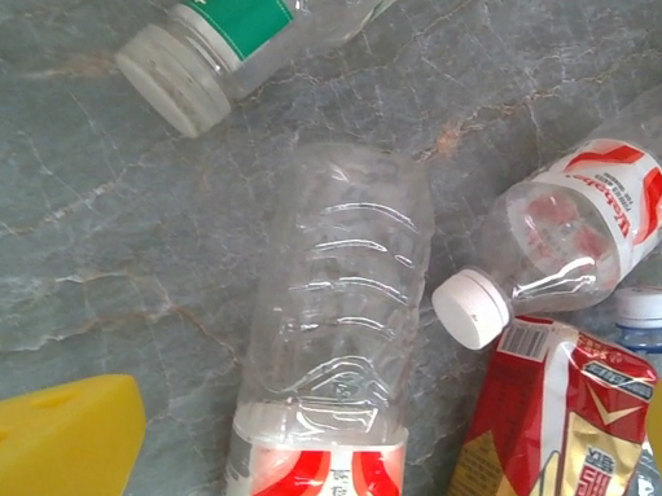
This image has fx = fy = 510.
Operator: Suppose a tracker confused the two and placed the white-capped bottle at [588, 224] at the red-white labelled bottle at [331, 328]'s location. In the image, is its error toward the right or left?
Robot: Left
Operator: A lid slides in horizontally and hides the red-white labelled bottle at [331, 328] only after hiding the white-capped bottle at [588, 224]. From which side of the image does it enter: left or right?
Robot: Right
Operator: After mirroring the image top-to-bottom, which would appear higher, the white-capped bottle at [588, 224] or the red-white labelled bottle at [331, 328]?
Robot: The red-white labelled bottle
